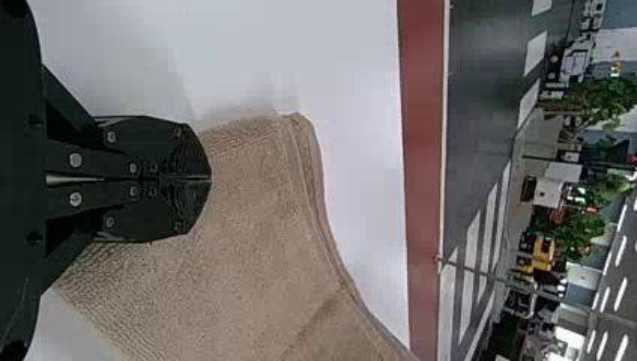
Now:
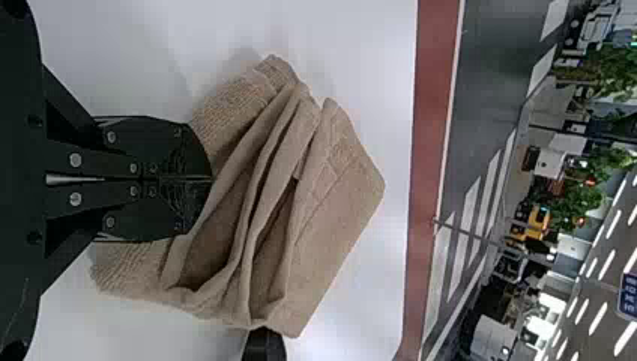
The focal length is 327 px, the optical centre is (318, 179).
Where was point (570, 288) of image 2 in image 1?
[586, 320]
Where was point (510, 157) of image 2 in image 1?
[507, 189]
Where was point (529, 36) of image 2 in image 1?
[513, 73]
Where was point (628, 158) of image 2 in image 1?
[626, 183]
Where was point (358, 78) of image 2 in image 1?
[340, 151]
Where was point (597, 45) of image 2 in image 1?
[578, 78]
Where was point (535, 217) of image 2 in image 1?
[540, 247]
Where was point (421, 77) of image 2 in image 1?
[412, 118]
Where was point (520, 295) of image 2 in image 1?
[535, 331]
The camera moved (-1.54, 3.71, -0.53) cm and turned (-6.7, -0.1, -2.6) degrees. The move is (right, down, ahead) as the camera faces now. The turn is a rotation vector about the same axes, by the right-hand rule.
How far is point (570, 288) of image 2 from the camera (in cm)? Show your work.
Same point in image 1: (586, 320)
Lens distortion: small
With the camera's turn undone = (586, 320) rotated by (6.7, 0.1, 2.6) degrees = (570, 288)
Shift in x = 570 - 570 = 0 px, too small to triangulate
Depth ≈ 947.2 cm
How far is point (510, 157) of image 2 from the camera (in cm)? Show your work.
Same point in image 1: (507, 189)
Lens distortion: small
With the camera's turn undone = (507, 189) rotated by (6.7, 0.1, 2.6) degrees = (508, 159)
Shift in x = 508 - 510 = -2 px, too small to triangulate
Depth ≈ 588.0 cm
